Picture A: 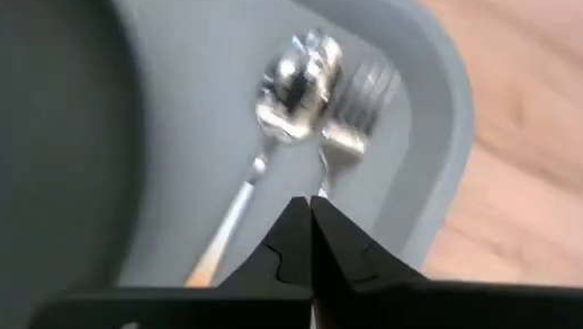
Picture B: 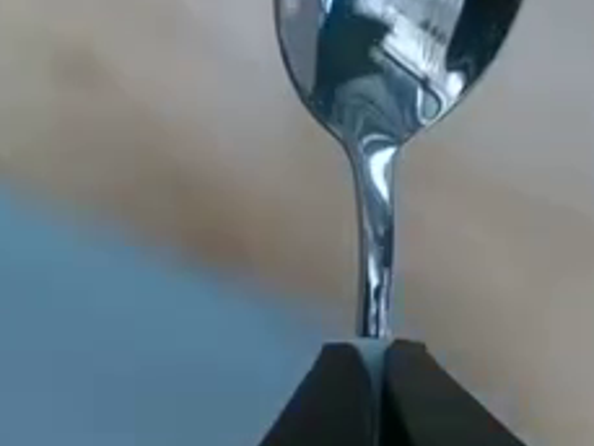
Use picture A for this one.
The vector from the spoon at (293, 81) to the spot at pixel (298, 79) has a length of 0.3 cm.
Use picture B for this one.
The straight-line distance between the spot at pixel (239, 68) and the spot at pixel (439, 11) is 5.7 cm.
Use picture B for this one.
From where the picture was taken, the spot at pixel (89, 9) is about 15.7 cm away.
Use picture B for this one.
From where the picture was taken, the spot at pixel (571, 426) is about 16.0 cm away.
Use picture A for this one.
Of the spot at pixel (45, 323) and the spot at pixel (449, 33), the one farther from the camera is the spot at pixel (449, 33).
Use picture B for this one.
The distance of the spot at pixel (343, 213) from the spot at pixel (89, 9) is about 6.1 cm.
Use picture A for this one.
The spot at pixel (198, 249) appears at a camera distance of 15.6 cm.
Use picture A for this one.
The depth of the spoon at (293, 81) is 17.1 cm.
